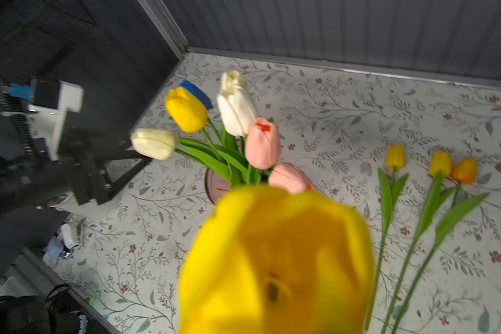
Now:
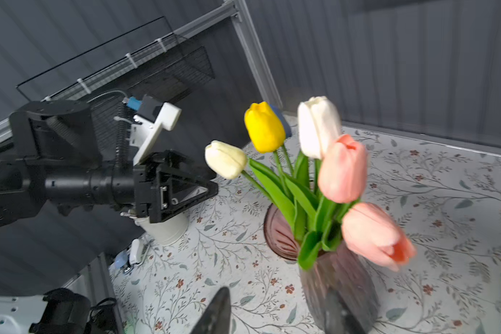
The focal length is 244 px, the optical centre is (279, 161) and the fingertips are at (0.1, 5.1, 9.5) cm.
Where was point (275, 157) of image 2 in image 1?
[203, 133]
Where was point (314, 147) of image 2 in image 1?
[236, 128]
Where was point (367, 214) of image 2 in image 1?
[285, 174]
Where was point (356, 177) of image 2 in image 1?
[273, 150]
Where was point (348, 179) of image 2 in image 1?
[268, 154]
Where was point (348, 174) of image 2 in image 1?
[267, 151]
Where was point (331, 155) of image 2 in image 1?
[252, 137]
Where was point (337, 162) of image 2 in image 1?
[257, 142]
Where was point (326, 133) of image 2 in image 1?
[245, 118]
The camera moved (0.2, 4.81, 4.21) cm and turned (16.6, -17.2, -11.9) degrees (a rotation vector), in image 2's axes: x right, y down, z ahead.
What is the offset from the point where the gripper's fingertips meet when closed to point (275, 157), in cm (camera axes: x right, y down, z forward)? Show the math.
Same point in image 1: (203, 133)
Lens distortion: small
Without the rotation = (203, 133) rotated by (-16.6, 17.2, 11.9) degrees = (278, 197)
Disparity in y = 197 - 157 = 40 px
Pixels from centre = 197 - 161 = 36 px
Depth = (focal length * move down - pixels from centre * move ahead) / disparity = (244 * 4.81 - 36 * 4.21) / 40 = (1173.64 - 151.56) / 40 = 1022.08 / 40 = 25.6 cm
Right of the camera = (x - centre x) * depth / focal length = (275 - 279) * 25.6 / 244 = -0.4 cm
Down from the camera = (y - centre y) * depth / focal length = (157 - 161) * 25.6 / 244 = -0.4 cm
From the fingertips = (right, down, depth) - fingertips = (-0.4, -0.4, 25.6) - (0.1, 5.1, 9.5) = (-0.5, -5.5, 16.1) cm
Would the fingertips close on that exact spot? no
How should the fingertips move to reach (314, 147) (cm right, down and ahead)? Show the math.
Same point in image 1: (236, 128)
Lens distortion: small
Without the rotation = (236, 128) rotated by (-16.6, 17.2, 11.9) degrees = (310, 199)
Disparity in y = 199 - 147 = 52 px
Pixels from centre = 199 - 161 = 38 px
Depth = (focal length * move down - pixels from centre * move ahead) / disparity = (244 * 4.81 - 38 * 4.21) / 52 = (1173.64 - 159.98) / 52 = 1013.66 / 52 = 19.5 cm
Right of the camera = (x - centre x) * depth / focal length = (314 - 279) * 19.5 / 244 = 2.8 cm
Down from the camera = (y - centre y) * depth / focal length = (147 - 161) * 19.5 / 244 = -1.1 cm
From the fingertips = (right, down, depth) - fingertips = (2.8, -1.1, 19.5) - (0.1, 5.1, 9.5) = (2.7, -6.2, 10.0) cm
Would the fingertips close on that exact spot? no
